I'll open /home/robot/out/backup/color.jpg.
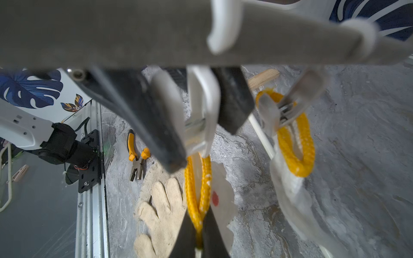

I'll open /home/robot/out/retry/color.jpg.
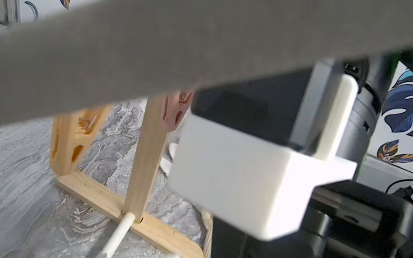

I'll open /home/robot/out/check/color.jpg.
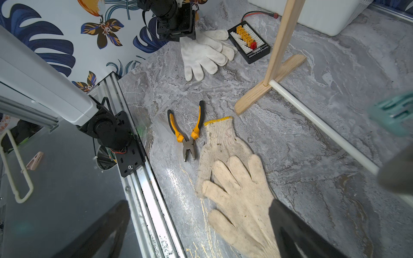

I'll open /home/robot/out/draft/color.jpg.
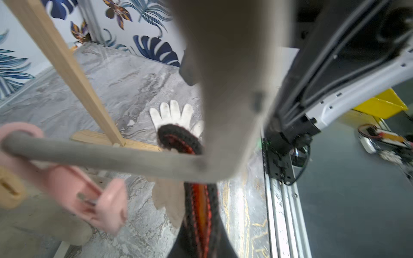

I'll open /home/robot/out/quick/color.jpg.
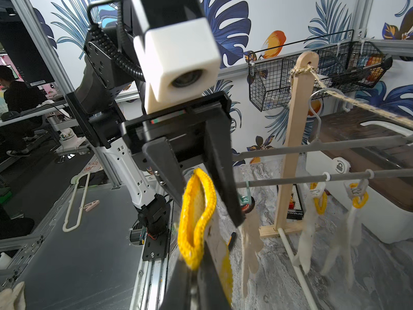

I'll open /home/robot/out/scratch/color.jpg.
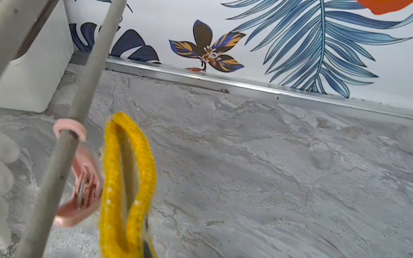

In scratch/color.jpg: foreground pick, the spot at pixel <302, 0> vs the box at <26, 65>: The box at <26, 65>.
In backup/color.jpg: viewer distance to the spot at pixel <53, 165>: 52 cm.
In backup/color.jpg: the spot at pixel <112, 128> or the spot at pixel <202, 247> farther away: The spot at pixel <112, 128>.
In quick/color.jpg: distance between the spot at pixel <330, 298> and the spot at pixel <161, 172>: 50 cm.
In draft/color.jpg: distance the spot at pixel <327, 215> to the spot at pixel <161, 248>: 40 cm.
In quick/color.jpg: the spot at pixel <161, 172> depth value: 14 cm.
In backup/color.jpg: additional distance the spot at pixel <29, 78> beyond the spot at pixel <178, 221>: 23 cm.
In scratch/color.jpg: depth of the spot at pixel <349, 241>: 43 cm.
